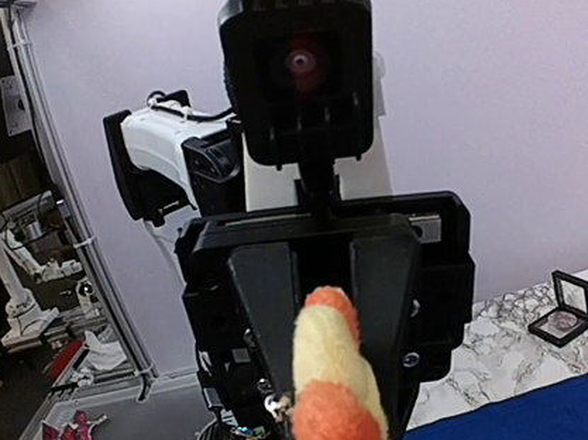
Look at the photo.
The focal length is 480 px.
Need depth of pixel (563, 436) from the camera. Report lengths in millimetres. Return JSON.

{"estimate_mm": 429}

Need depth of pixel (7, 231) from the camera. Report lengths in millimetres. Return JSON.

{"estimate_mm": 964}

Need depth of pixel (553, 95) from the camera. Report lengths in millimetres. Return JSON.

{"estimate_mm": 696}

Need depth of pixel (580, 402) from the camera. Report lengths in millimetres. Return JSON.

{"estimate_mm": 465}

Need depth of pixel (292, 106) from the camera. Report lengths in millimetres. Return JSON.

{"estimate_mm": 122}

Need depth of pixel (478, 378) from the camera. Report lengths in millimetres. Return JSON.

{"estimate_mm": 579}

